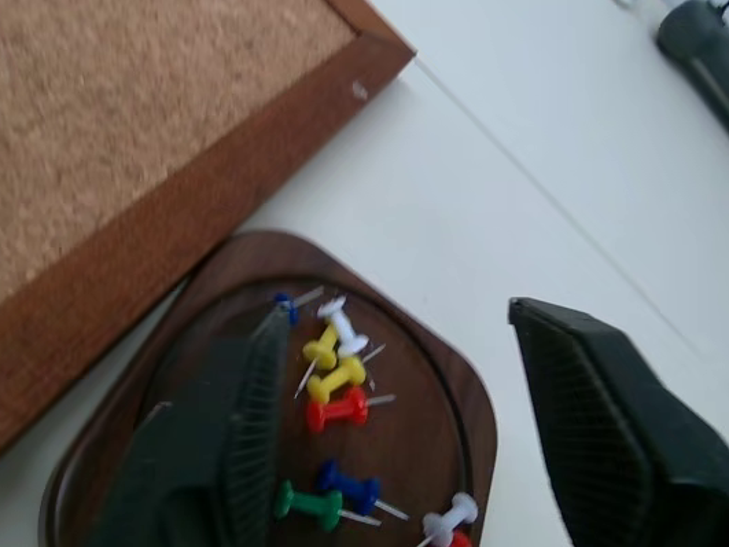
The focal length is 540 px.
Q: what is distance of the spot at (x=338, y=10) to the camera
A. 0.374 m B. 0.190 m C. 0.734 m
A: B.
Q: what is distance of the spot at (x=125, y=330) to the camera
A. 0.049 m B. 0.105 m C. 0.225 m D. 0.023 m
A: B.
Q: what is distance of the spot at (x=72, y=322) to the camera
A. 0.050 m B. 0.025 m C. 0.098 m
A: C.
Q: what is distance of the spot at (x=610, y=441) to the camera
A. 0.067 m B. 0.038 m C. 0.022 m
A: A.
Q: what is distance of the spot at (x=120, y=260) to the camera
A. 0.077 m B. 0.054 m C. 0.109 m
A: C.
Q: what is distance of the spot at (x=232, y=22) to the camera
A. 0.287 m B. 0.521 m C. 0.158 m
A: C.
